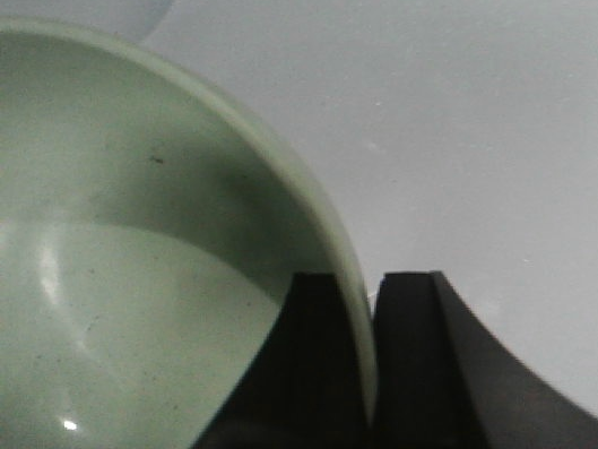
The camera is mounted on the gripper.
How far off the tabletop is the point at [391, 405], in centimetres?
It's 18.4 cm up.
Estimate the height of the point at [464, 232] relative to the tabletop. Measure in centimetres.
Its height is 0.0 cm.
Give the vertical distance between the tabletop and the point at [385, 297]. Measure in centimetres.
Its height is 15.9 cm.
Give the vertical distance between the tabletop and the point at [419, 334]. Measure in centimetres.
Its height is 16.9 cm.
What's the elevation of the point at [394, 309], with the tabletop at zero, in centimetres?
Its height is 16.2 cm.
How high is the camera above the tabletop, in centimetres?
It's 26.5 cm up.
